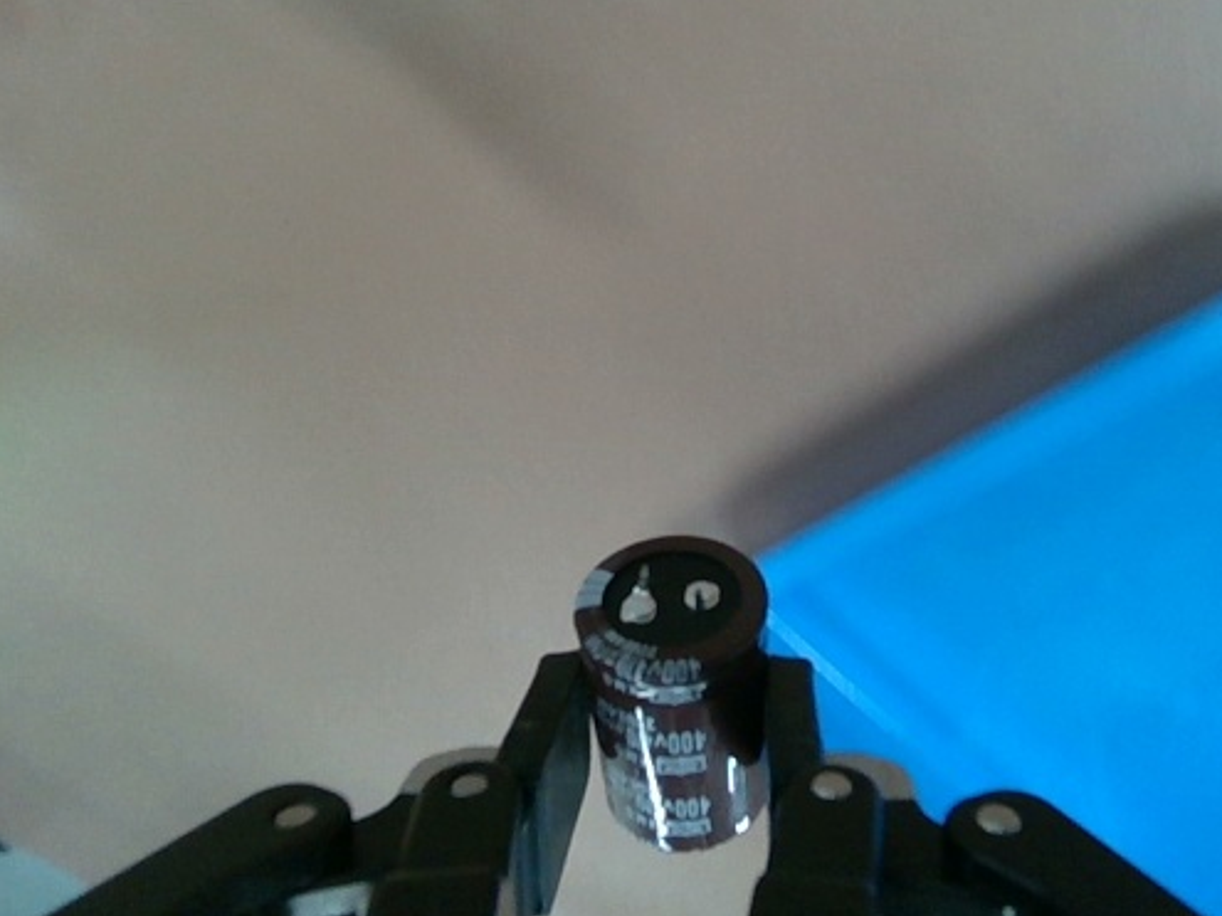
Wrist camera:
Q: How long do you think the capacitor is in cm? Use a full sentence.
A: In real life, the capacitor is about 5.0 centimetres long.
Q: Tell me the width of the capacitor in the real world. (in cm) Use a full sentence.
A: For the capacitor, the width is 2.6 centimetres.
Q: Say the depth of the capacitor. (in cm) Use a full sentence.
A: In this image, the depth of the capacitor is roughly 13.5 centimetres.
